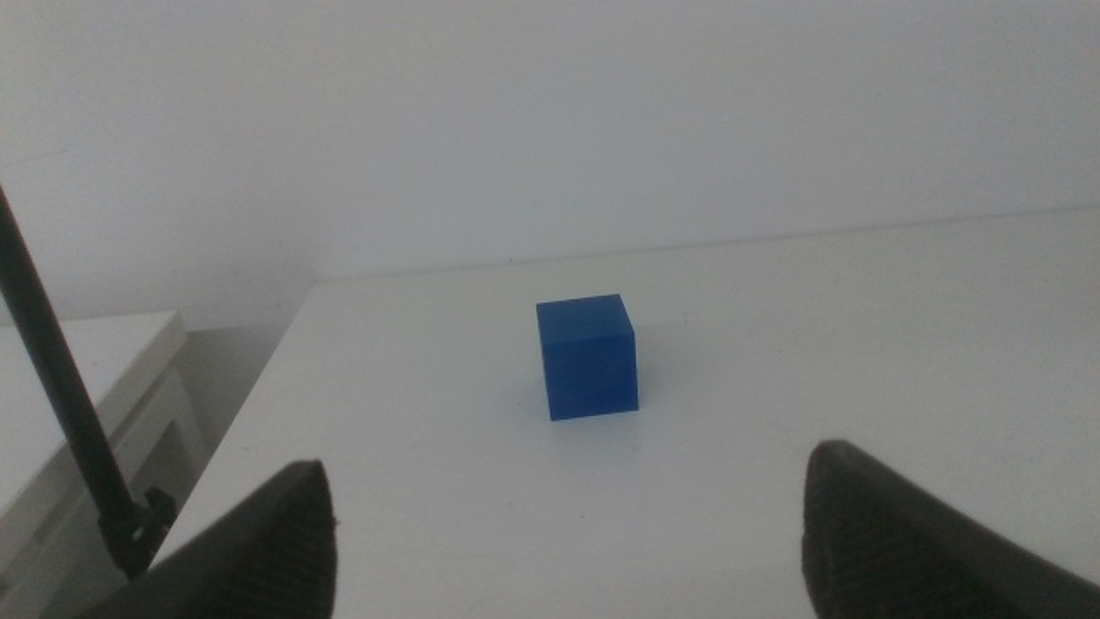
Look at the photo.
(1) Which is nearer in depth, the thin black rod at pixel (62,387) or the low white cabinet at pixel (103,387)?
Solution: thin black rod
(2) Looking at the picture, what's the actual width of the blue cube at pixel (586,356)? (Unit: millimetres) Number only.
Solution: 49
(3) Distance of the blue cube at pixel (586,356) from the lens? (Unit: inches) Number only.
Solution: 16.5
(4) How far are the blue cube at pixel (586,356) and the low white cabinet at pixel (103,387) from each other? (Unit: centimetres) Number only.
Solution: 33.5
